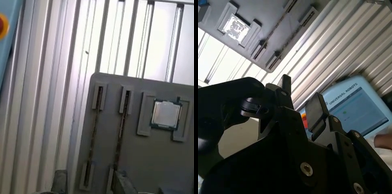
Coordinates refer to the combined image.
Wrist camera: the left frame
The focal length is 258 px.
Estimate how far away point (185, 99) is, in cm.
33.3
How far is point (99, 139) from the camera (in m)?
0.354
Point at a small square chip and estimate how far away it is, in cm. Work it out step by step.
Pixel: (165, 114)
Opposite edges: (163, 128), (168, 102)
Span in the image = sqrt((168 - 163)^2 + (128 - 102)^2) = 26 px
Physical span ≈ 3.5 cm
Depth = focal length * physical span / span in the image = 258 * 3.5 / 26 = 34.7 cm
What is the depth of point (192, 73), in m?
0.344
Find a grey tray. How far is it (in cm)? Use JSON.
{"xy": [168, 162], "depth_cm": 34.6}
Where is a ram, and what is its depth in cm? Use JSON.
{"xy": [93, 140], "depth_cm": 35.2}
